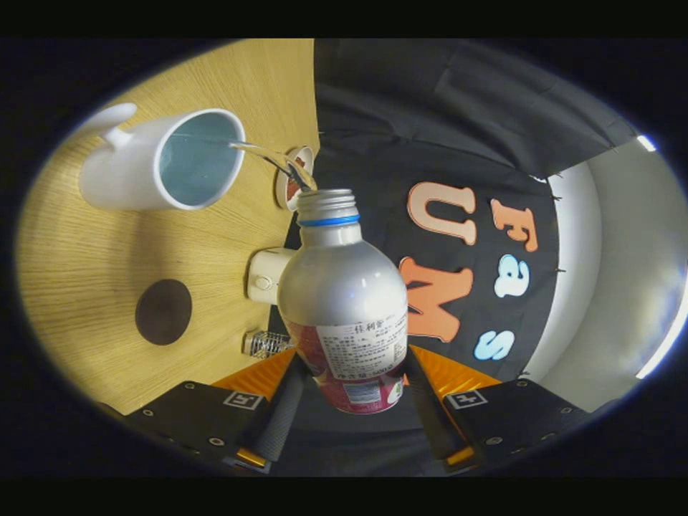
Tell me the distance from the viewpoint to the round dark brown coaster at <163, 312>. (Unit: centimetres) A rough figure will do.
22 cm from the camera.

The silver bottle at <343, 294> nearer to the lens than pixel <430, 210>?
Yes

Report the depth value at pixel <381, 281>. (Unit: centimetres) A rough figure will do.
Close to 10 cm.

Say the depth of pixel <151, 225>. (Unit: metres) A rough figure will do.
The depth is 0.19 m.

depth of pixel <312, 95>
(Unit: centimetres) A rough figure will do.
Its depth is about 47 cm.

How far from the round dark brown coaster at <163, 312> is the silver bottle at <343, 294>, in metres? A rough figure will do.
Roughly 0.26 m in a straight line.

